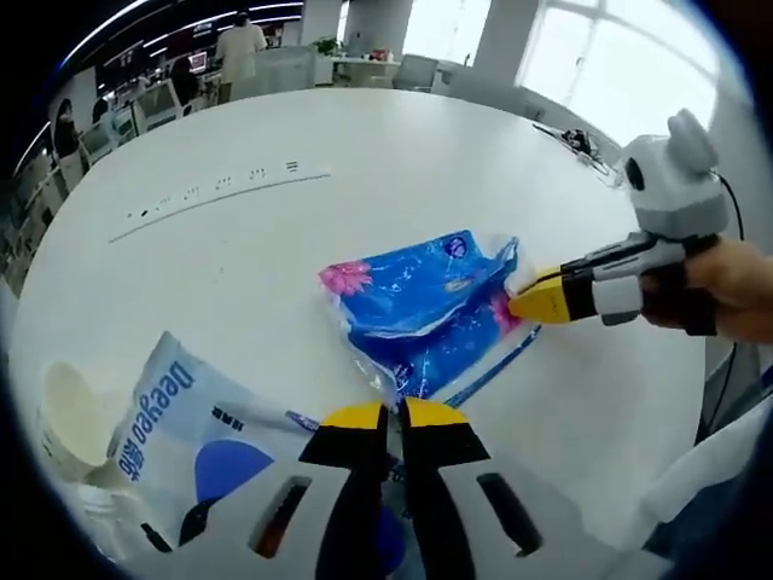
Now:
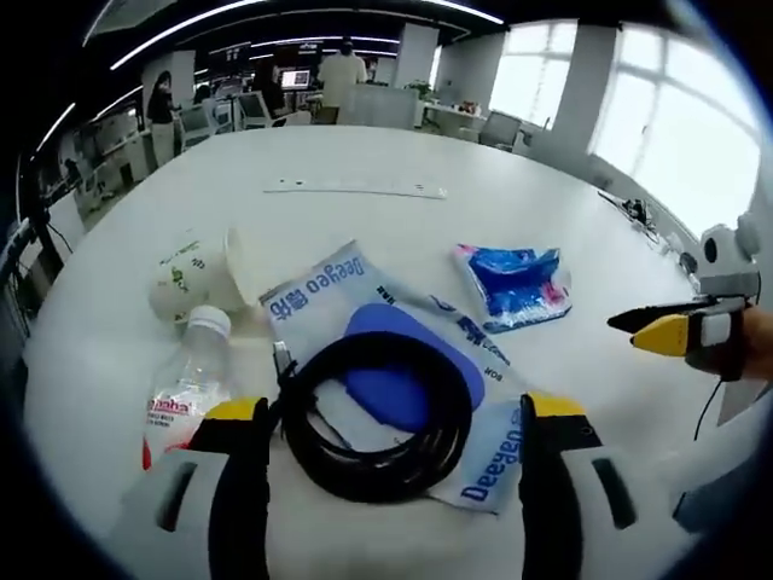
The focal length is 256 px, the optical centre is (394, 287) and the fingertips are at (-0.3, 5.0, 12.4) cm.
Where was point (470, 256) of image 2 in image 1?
[347, 304]
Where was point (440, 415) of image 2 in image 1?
out of view
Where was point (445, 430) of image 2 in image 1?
out of view
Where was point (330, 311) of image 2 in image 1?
[171, 463]
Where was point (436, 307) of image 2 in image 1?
[300, 428]
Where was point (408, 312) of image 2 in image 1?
[263, 445]
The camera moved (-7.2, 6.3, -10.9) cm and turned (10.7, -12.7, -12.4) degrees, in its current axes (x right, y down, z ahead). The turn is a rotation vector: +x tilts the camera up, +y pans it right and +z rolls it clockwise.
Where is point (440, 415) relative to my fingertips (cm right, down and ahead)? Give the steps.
In image 1: out of view, so can't triangulate
Depth ~ 13.8 cm
Right of the camera ~ 2.8 cm
Down from the camera ~ 7.7 cm
Offset = (right, down, depth) - fingertips = (2.8, 7.7, 13.8) - (-0.3, 5.0, 12.4) = (3.1, 2.7, 1.4) cm
Is that point where the fingertips would close? no
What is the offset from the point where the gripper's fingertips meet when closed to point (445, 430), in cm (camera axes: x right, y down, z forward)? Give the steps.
In image 1: out of view, so can't triangulate
Depth ~ 13.0 cm
Right of the camera ~ 3.0 cm
Down from the camera ~ 8.3 cm
Offset = (right, down, depth) - fingertips = (3.0, 8.3, 13.0) - (-0.3, 5.0, 12.4) = (3.3, 3.3, 0.6) cm
Is that point where the fingertips would close? no
